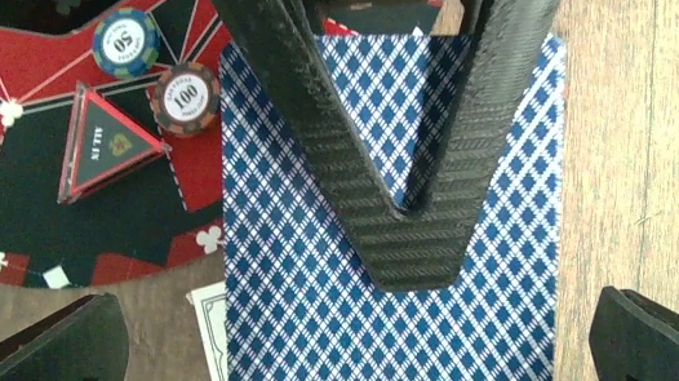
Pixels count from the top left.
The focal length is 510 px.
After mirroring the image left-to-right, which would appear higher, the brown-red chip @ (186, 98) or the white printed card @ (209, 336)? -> the brown-red chip
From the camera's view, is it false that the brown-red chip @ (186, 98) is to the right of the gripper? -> yes
